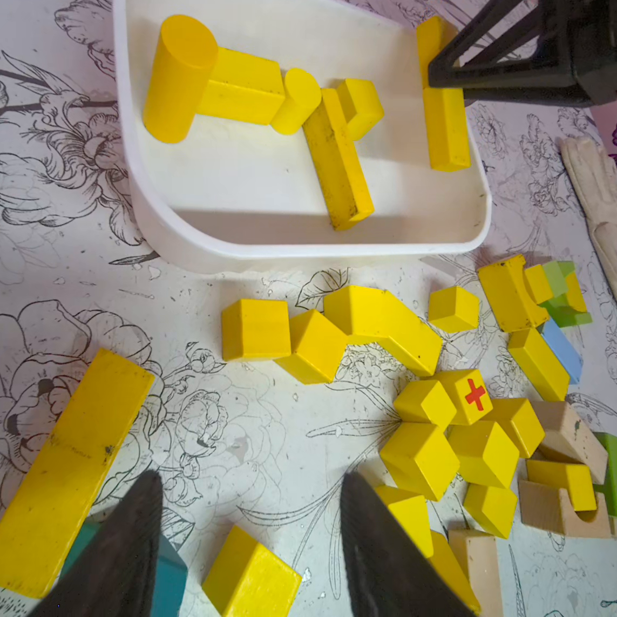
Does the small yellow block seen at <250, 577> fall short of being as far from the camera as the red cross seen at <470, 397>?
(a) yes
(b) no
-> a
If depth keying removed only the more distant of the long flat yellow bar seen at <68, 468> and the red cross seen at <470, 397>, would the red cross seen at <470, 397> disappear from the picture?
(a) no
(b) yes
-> b
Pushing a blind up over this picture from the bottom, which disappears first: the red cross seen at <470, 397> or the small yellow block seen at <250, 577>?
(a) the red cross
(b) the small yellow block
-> b
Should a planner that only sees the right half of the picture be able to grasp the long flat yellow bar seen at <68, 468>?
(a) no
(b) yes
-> a
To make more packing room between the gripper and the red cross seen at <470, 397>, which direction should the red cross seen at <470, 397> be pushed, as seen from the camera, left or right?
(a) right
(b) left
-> a
